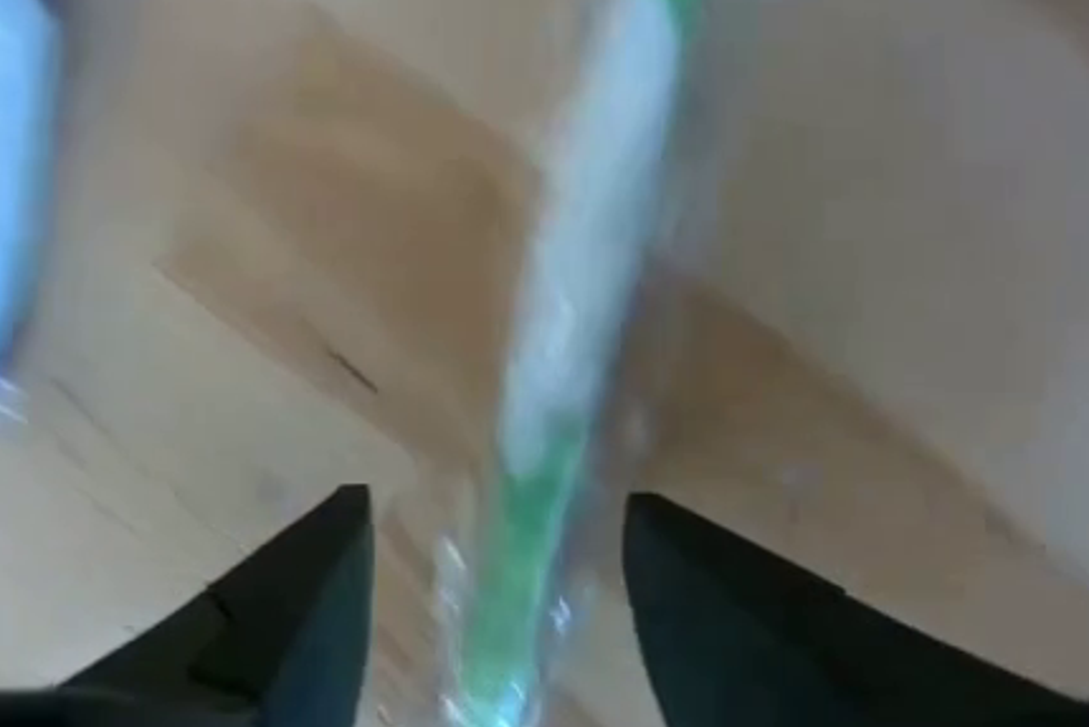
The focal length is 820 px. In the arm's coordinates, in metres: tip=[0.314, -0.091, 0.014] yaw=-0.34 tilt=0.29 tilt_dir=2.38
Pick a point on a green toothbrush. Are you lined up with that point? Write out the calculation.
Green toothbrush: at (583, 320)
Where the gripper would land: (510, 501)
Offset right in the image ≈ 0.009 m
Offset up in the image ≈ 0.026 m
Image right, in the arm's axes = (cos(yaw), sin(yaw)) = (cos(-0.34), sin(-0.34)) = (0.943, -0.333)
Image up, in the arm's axes = (-sin(yaw), cos(yaw)) = (0.333, 0.943)
Move = offset right × image right + offset up × image up = 0.009 × (0.943, -0.333) + 0.026 × (0.333, 0.943) = (0.017, 0.022) m
Goal = tip + move = (0.314, -0.091) + (0.017, 0.022) = (0.331, -0.069) m
Length of the move = √(0.017² + 0.022²) = 0.028 m
Lined up (within 0.02 m)? 0.028 ≥ 0.02, so no
